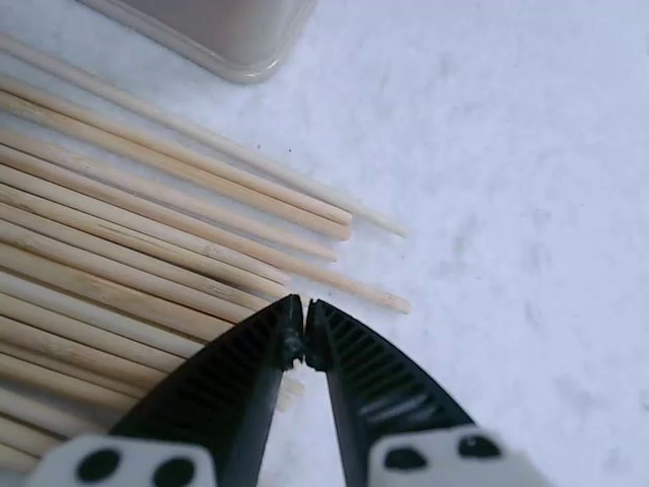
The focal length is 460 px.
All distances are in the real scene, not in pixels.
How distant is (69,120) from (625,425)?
0.251 meters

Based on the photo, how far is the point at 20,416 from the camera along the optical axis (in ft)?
0.450

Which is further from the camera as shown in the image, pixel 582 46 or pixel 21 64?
pixel 582 46

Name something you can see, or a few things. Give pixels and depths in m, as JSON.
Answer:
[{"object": "chopsticks", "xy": [131, 254], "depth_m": 0.159}]

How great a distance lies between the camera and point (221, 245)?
0.167 metres

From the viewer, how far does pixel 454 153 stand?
208mm

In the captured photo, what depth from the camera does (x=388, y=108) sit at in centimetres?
20.4

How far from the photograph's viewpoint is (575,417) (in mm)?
190

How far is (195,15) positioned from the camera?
164mm

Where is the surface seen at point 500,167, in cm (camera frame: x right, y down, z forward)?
(8.4, -3.2, 21.3)

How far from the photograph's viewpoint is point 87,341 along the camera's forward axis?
14.8cm

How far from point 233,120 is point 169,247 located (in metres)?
0.056

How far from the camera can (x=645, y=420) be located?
0.199 metres

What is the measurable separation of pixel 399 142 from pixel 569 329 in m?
0.109

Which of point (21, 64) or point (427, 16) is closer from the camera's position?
point (21, 64)

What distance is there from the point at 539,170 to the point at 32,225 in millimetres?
212

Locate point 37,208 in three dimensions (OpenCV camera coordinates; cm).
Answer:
(-9.4, -0.9, 15.4)

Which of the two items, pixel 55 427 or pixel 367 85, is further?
pixel 367 85
